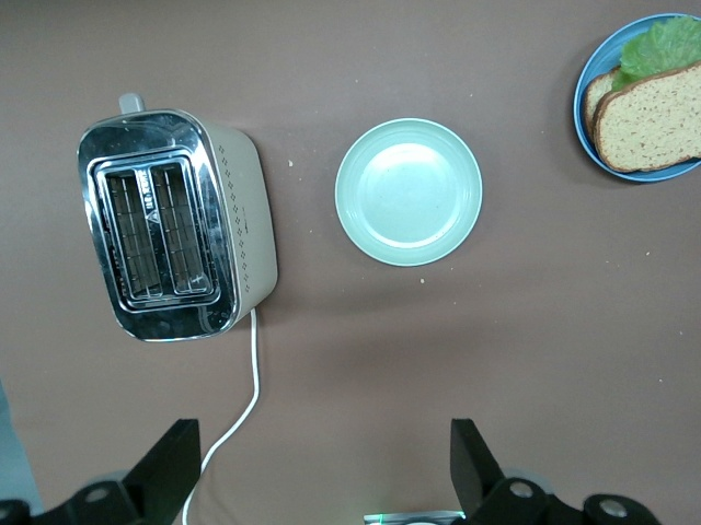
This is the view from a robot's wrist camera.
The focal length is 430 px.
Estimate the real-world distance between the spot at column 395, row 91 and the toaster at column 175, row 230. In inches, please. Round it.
13
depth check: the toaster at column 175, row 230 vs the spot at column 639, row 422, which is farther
spot at column 639, row 422
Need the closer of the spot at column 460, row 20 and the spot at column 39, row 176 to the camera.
spot at column 460, row 20
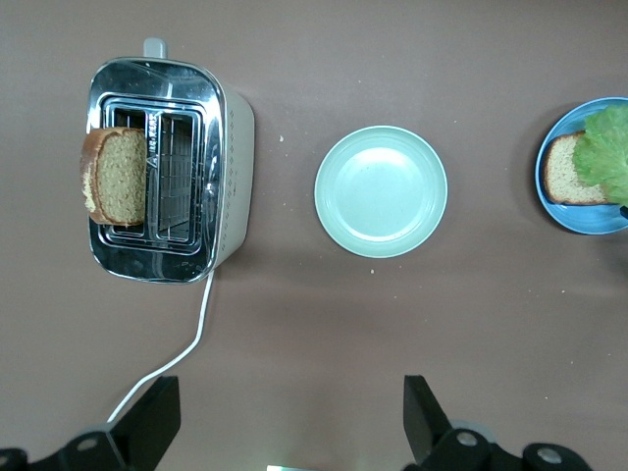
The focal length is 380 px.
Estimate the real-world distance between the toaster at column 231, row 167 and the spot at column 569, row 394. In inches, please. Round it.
26
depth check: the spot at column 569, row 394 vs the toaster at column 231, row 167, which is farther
spot at column 569, row 394
